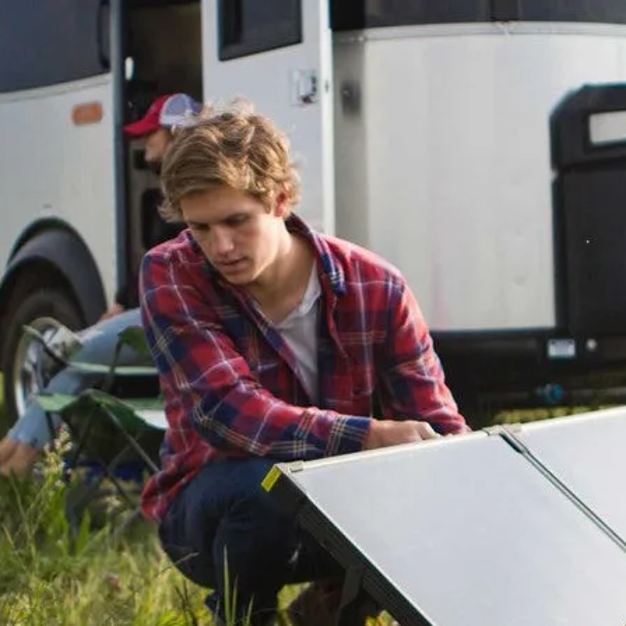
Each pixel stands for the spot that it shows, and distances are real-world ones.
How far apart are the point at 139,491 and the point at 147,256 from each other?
75.8 inches

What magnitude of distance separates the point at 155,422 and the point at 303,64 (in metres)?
1.36

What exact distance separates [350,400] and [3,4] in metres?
4.58

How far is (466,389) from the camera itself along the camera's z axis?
534 centimetres

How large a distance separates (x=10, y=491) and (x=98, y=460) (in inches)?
16.2

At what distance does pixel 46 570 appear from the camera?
156 inches

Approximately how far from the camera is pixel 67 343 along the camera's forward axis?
5528 millimetres

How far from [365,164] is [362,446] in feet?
7.91

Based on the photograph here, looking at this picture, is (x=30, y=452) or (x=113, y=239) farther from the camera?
(x=113, y=239)

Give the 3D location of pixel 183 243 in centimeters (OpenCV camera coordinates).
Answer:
(-27, -15, 321)

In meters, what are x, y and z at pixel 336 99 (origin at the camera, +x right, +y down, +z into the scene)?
(0.08, -0.74, 5.26)

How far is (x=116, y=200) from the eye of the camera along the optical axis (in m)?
6.18

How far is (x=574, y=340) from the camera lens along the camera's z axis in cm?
509

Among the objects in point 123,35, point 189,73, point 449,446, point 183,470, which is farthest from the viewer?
point 189,73

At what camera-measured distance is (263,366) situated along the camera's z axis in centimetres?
315

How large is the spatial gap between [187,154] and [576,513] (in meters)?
1.02

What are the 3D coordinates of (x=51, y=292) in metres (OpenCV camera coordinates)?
(-1.14, -0.09, 6.68)

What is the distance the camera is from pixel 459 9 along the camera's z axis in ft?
16.9

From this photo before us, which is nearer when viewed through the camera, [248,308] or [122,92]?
[248,308]

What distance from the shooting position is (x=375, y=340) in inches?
126

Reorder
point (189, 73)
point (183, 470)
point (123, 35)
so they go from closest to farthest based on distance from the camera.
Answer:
point (183, 470), point (123, 35), point (189, 73)

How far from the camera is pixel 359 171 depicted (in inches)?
203

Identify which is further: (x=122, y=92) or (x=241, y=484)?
(x=122, y=92)
